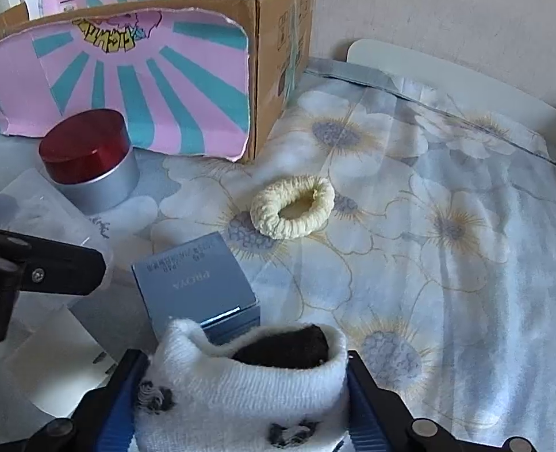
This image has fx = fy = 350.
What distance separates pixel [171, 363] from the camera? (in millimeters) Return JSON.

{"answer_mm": 89}

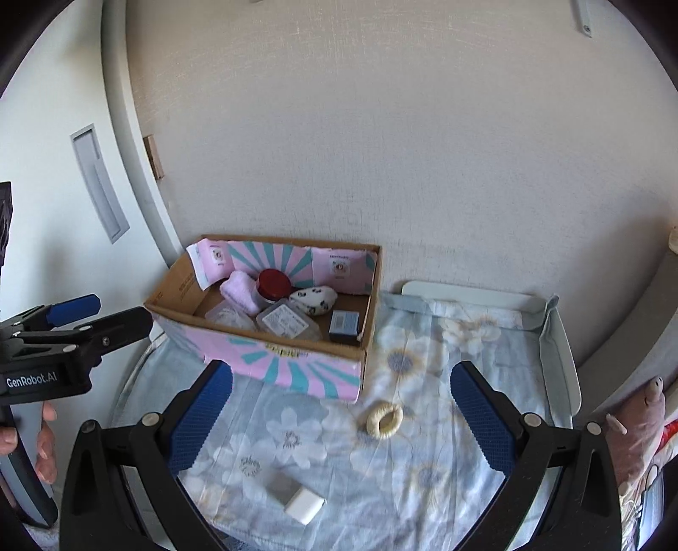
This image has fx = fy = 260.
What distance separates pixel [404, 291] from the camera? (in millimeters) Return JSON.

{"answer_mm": 374}

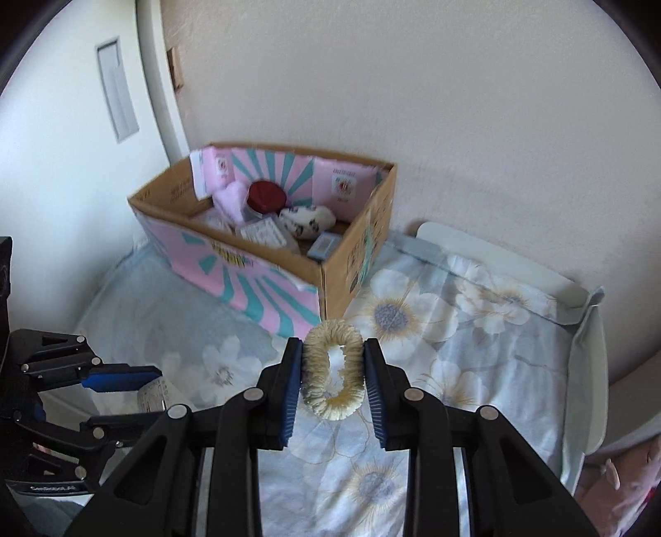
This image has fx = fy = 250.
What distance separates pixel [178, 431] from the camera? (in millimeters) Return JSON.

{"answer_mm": 55}

